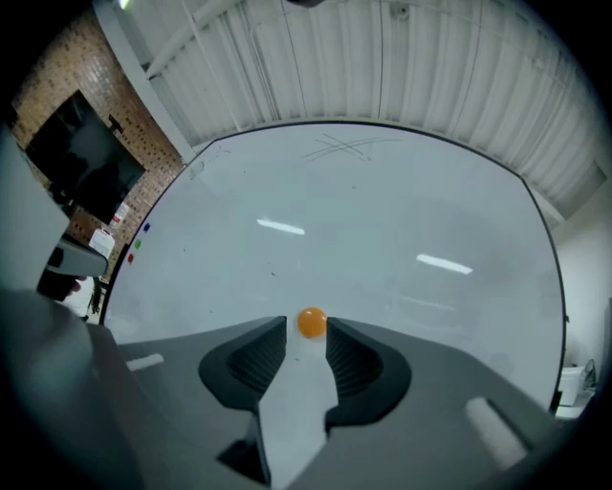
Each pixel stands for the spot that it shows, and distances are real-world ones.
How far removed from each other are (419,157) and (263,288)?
34.6 cm

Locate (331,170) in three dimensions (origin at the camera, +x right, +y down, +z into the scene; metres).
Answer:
(0.041, -0.124, 0.229)

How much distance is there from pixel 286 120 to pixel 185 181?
63.33 inches

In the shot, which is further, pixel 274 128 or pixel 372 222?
pixel 274 128

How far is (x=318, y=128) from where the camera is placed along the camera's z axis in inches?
12.88

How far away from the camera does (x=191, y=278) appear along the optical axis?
184 mm

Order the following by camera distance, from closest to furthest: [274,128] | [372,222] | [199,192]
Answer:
[372,222], [199,192], [274,128]

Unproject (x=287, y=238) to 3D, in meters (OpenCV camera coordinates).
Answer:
(-0.025, -0.006, 0.181)

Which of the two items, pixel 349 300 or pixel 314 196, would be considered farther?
pixel 314 196

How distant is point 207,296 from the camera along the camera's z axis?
16.6 cm

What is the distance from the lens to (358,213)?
178 mm

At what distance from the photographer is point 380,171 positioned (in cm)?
20.8

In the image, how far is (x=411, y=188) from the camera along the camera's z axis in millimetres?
181

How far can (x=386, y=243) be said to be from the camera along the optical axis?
152 millimetres

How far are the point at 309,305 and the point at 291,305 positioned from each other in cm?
1.9

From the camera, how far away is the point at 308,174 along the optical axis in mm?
235

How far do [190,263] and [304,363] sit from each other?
220mm

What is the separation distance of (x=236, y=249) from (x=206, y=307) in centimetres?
8.9

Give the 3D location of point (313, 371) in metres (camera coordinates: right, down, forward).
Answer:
(0.006, 0.119, 0.108)

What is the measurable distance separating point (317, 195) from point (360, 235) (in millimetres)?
88

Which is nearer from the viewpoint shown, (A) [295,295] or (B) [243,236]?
(A) [295,295]

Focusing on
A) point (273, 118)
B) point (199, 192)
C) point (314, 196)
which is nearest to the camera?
point (314, 196)

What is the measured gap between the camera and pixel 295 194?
0.710ft
